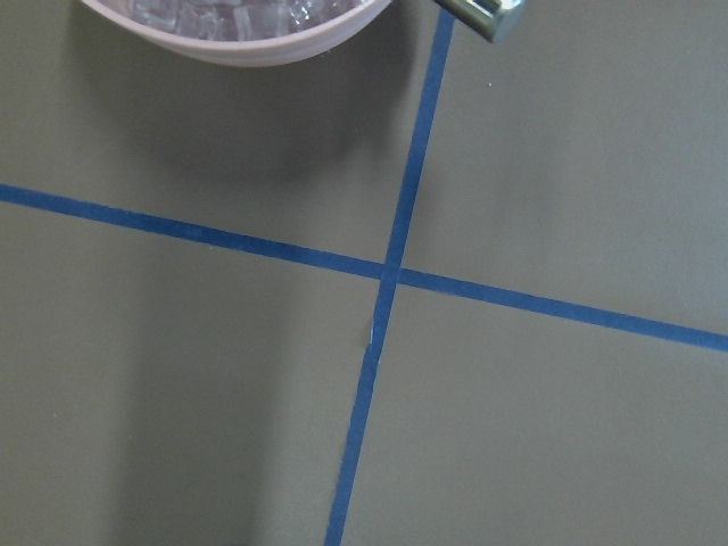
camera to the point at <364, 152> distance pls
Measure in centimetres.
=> 31.8
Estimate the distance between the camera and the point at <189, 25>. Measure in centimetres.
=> 26.4
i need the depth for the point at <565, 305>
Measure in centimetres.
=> 32.3
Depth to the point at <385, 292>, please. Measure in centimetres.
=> 32.0
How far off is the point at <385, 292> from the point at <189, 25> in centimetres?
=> 17.9
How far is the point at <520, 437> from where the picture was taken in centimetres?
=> 32.4
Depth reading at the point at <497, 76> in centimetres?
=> 32.0
